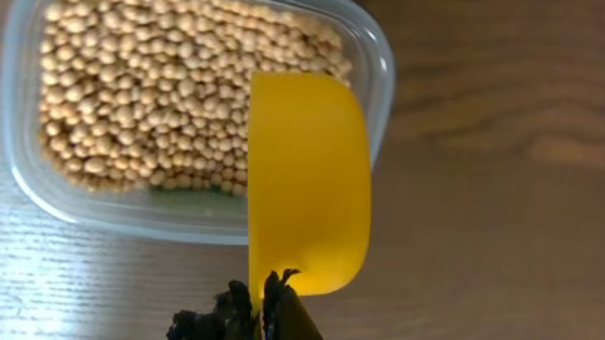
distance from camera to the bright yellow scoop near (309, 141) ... 11.2 centimetres
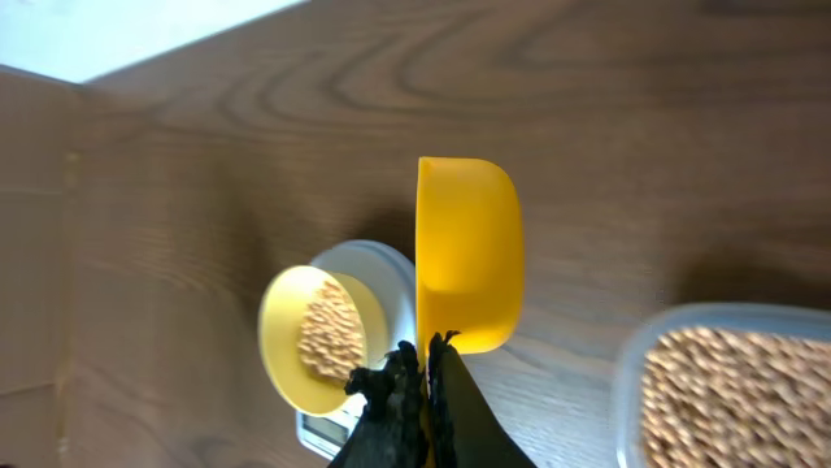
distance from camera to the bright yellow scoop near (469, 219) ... 11.3 centimetres
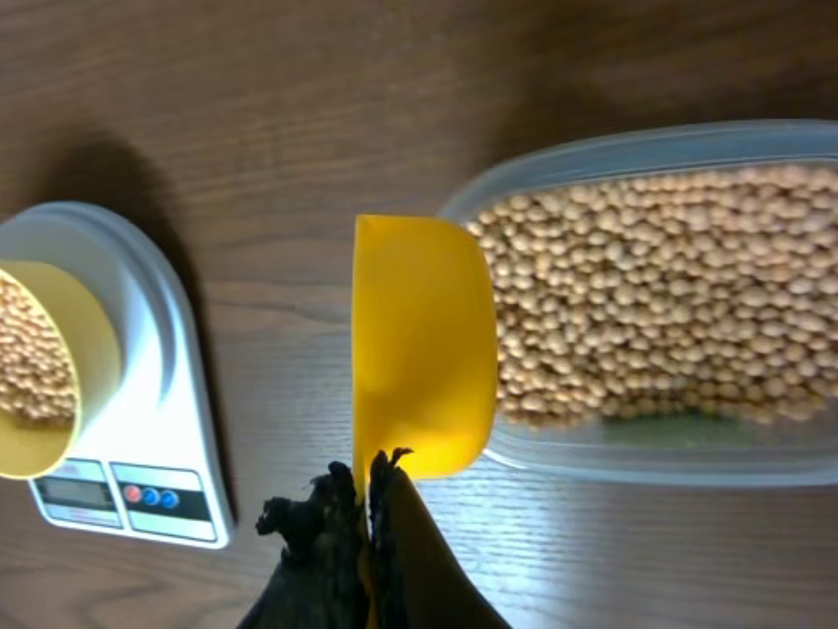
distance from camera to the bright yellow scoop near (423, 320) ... 11.2 centimetres
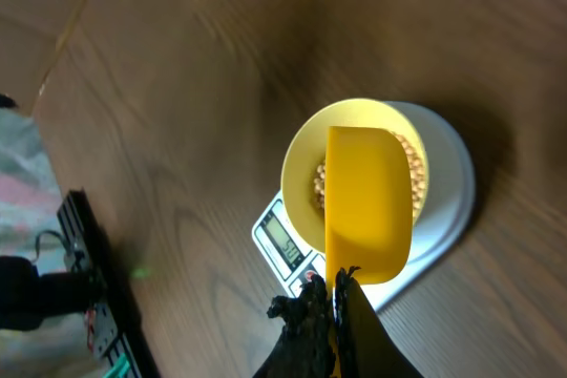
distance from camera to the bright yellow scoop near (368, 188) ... 11.1 centimetres
